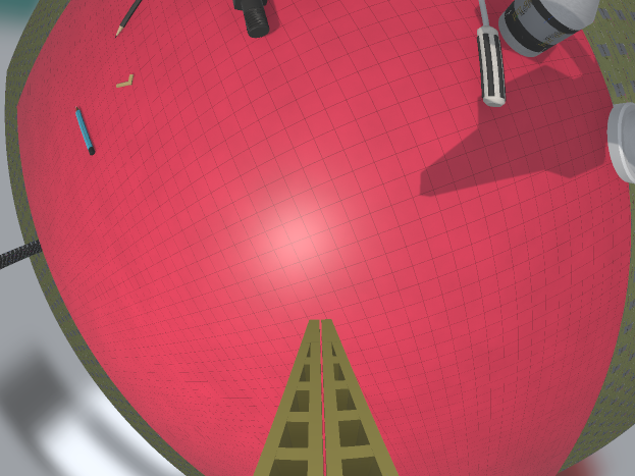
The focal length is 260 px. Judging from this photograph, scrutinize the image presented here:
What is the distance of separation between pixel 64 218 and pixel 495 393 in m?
0.757

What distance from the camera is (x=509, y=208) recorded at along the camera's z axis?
18.8 centimetres

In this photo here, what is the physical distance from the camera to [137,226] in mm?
283

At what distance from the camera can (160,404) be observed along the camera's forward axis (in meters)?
0.421

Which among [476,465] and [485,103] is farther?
[476,465]

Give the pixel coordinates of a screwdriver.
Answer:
(490, 61)

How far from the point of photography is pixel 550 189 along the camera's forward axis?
0.172 m

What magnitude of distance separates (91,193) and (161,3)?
0.949 ft

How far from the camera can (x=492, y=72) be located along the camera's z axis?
144 millimetres

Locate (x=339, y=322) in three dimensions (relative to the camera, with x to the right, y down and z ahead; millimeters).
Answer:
(23, 85, 254)

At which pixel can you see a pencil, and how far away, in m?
(85, 131), 0.258 m

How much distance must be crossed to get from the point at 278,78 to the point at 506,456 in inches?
26.78

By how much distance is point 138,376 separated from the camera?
0.407 metres

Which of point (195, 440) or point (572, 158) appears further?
point (195, 440)

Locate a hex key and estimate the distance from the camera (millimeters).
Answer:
[125, 83], 226 millimeters

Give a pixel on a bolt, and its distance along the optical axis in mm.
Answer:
(253, 12), 163 mm

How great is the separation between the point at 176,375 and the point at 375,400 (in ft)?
1.060

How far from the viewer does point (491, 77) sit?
145 millimetres

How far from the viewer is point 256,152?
0.224 meters

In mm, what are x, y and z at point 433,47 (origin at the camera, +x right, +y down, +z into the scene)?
(97, -160, 164)

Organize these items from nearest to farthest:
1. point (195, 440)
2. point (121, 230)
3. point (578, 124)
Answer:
point (578, 124) < point (121, 230) < point (195, 440)
